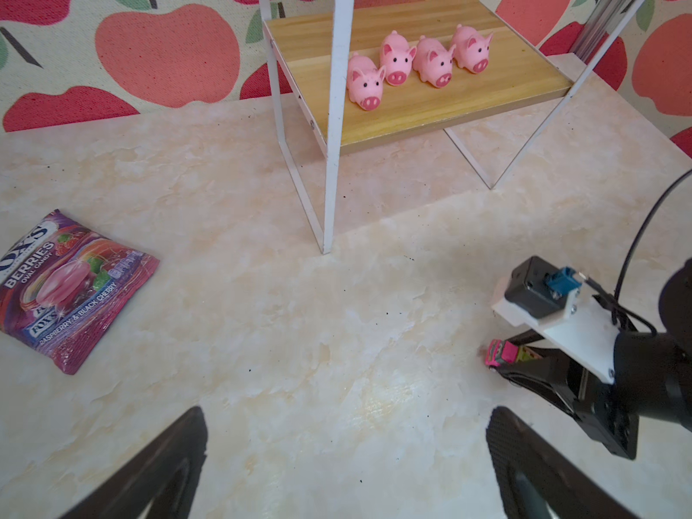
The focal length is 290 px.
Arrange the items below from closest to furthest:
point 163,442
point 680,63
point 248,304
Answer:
point 163,442, point 248,304, point 680,63

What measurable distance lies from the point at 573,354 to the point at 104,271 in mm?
443

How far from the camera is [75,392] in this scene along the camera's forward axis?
0.955 feet

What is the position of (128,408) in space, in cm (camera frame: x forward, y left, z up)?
(28.8, 21.2, -13.5)

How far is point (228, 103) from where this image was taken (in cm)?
49.5

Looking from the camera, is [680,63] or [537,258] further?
[680,63]

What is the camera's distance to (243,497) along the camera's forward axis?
0.265m

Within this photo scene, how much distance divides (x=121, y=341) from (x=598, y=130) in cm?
81.4

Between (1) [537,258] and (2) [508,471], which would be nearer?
(2) [508,471]

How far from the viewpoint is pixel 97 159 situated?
1.383ft

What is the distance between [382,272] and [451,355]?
0.397ft

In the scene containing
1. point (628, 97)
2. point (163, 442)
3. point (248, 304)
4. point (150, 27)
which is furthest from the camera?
point (628, 97)

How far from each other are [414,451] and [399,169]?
35.5cm

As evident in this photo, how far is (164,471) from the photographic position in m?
0.075

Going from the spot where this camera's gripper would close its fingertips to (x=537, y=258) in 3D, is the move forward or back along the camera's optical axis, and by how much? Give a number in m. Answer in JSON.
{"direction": "forward", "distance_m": 0.129}

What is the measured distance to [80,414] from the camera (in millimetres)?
283

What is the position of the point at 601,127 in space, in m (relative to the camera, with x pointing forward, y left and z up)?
(0.544, -0.490, 0.236)

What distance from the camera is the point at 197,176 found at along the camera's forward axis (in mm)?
423

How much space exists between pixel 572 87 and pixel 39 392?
620 mm

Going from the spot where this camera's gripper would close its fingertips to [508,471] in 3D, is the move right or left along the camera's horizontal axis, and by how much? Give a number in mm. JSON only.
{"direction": "right", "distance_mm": 47}

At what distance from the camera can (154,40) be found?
40.7 cm

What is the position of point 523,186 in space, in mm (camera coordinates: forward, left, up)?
(461, -286, 111)

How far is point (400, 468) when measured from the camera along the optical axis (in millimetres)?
283

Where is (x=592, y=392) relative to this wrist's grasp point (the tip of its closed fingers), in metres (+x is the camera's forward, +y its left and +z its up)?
(0.118, -0.181, -0.042)

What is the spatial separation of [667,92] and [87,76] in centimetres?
103.7

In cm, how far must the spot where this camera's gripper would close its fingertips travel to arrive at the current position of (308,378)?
23.2

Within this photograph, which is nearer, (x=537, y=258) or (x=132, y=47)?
(x=537, y=258)
